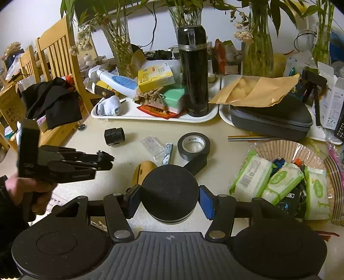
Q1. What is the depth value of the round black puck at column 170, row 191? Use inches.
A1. 5.0 inches

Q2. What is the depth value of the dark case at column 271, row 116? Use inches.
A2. 11.0 inches

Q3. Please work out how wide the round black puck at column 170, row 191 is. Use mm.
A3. 48 millimetres

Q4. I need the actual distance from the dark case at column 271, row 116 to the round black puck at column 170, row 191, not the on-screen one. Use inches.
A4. 10.9 inches

